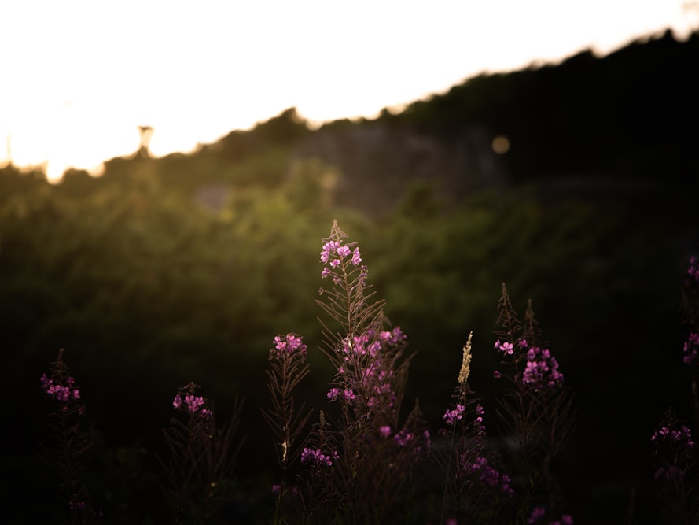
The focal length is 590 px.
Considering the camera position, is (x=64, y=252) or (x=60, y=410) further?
(x=64, y=252)

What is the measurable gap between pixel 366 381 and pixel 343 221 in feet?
31.5

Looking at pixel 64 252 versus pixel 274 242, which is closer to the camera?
pixel 64 252

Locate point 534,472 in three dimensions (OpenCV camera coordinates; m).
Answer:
(0.86, 0.98, 2.73)

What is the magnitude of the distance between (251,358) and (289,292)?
1.36 m

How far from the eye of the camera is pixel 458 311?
859 centimetres

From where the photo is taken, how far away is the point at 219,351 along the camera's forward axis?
290 inches

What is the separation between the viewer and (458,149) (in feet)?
79.9

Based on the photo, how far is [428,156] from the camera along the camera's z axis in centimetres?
2420

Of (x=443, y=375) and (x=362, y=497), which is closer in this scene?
(x=362, y=497)

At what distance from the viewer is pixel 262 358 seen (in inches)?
292

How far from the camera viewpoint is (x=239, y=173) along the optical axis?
3006 cm

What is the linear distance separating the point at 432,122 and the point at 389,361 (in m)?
23.3

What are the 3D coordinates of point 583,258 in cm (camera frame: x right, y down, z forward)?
(395, -7, 988)

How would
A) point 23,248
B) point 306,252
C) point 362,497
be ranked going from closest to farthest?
point 362,497 < point 23,248 < point 306,252

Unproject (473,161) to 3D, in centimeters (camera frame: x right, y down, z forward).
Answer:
(512, -415, 2418)

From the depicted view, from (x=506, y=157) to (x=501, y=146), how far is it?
1.73 ft

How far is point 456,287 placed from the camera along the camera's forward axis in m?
9.23

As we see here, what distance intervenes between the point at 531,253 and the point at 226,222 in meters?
5.25

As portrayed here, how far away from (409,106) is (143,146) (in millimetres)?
11300

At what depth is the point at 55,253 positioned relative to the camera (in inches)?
289

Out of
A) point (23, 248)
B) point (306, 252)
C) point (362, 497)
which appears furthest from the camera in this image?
point (306, 252)

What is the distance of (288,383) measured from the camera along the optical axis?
281 cm
